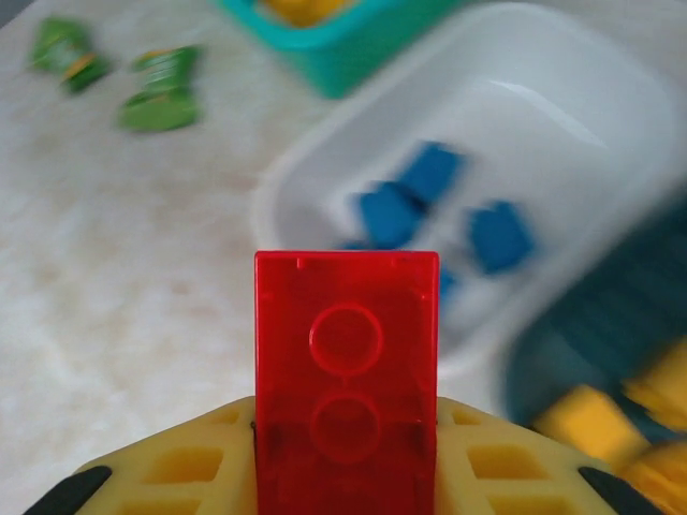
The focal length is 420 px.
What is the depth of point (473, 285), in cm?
29.0
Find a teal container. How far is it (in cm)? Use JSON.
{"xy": [351, 31], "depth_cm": 24.8}
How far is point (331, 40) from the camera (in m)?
0.244
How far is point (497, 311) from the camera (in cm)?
28.1
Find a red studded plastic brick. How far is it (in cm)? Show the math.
Pixel: (347, 319)
Edges: (257, 383), (436, 383)
Apparent size = 436 − 257 = 179 px
Actual size ≈ 2.8 cm
Depth = focal length × actual size ÷ apparent size = 420 × 2.8 ÷ 179 = 6.6 cm
